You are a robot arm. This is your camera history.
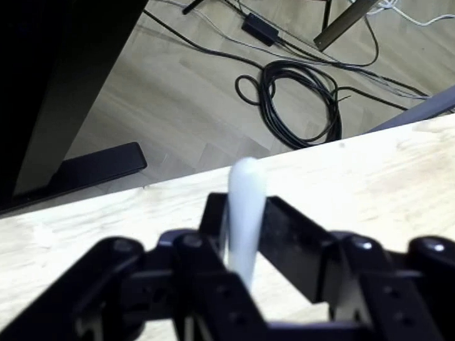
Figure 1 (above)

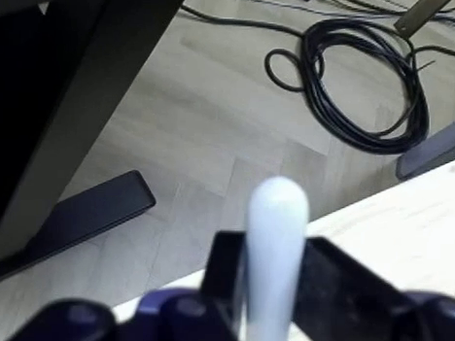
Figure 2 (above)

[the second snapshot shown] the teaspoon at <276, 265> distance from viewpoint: 17 cm
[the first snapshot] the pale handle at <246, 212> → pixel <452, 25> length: 227 cm
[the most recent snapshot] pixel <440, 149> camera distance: 145 cm
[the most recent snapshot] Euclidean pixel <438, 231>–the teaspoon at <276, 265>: 41 cm
